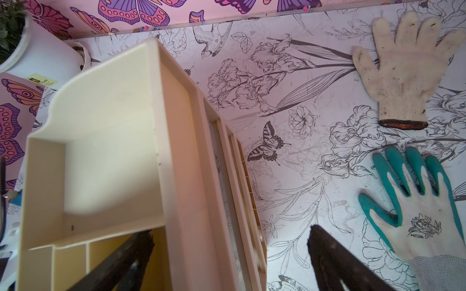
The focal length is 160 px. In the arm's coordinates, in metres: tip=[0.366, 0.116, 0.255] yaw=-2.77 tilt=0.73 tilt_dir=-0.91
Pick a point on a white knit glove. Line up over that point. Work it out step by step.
White knit glove: at (403, 68)
Where the gripper would land: (260, 199)
Gap right in the image ~ 0.271 m
Gap up in the image ~ 0.225 m
Image right, in the arm's axes = (cos(yaw), sin(yaw)) = (cos(-2.77), sin(-2.77)) = (-0.932, -0.363)
Image up, in the arm's axes = (-sin(yaw), cos(yaw)) = (0.363, -0.932)
Move = gap right * image right + gap up * image up = 0.271 * (-0.932, -0.363) + 0.225 * (0.363, -0.932) = (-0.171, -0.308) m
Target = tip + move = (0.366, 0.116) + (-0.171, -0.308) = (0.195, -0.192) m
Length of the move = sqrt((-0.171)**2 + (-0.308)**2) = 0.352 m
Lined up already (within 0.02 m)? 0.352 >= 0.02, so no
